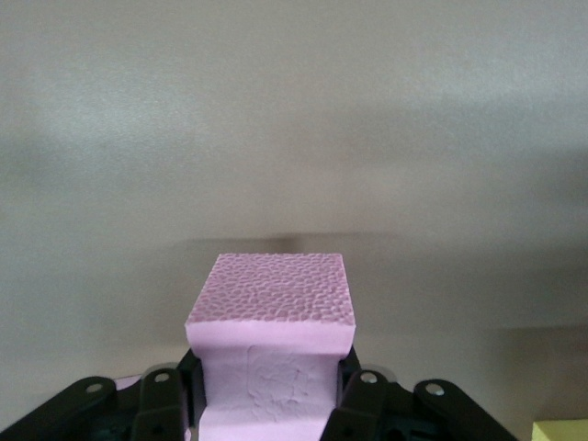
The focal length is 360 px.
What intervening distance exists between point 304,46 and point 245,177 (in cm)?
8.0

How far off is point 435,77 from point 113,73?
18.1cm

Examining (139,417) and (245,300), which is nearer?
(139,417)

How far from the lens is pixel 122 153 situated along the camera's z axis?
8.31 inches

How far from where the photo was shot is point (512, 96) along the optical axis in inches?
7.85

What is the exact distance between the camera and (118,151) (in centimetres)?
21.1

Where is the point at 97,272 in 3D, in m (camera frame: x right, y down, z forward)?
(-0.130, 0.031, 0.231)

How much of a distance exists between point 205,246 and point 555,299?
0.230m

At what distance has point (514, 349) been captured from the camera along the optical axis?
0.241 m

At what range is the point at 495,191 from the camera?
0.213 m

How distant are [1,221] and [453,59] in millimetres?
289

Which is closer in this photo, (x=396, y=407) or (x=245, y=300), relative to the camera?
(x=396, y=407)

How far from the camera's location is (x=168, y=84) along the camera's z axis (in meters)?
0.201

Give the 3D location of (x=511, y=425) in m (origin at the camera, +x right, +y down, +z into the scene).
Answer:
(0.156, 0.147, 0.257)

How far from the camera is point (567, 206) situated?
215mm

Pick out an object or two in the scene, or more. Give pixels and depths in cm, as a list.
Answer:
- pink block [276, 298]: 13.7 cm

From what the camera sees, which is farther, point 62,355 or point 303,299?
point 62,355

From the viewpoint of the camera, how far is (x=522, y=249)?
8.75 inches
